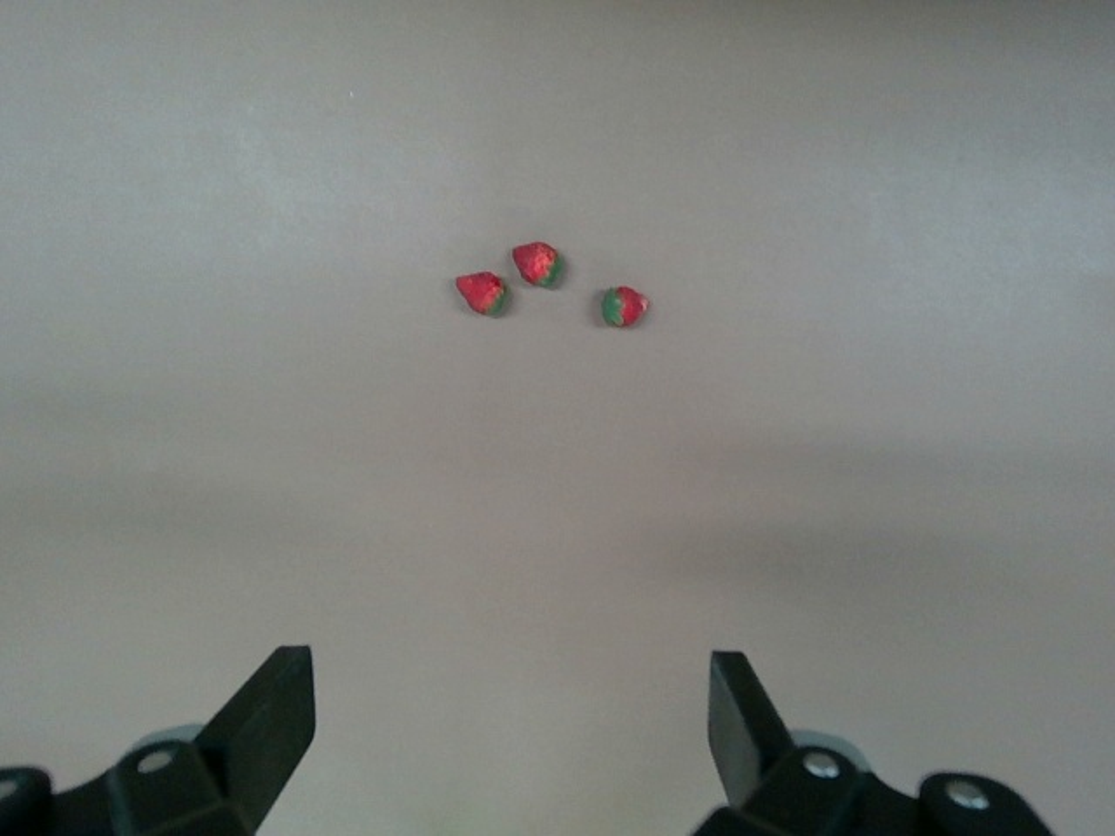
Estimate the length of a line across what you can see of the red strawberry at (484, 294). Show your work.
True span ≈ 3.5 cm
Endpoints: (460, 294), (506, 294)
Span in the image = 506 − 460 = 46 px
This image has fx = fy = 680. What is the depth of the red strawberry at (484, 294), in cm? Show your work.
Distance from the camera = focal length × true span / span in the image = 680 × 3.5 / 46 = 51.7 cm
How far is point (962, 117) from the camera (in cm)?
50.1
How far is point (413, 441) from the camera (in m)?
0.560
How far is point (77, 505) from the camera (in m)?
0.574
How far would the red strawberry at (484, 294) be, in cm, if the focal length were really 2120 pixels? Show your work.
Distance from the camera = focal length × true span / span in the image = 2120 × 3.5 / 46 = 161.3 cm
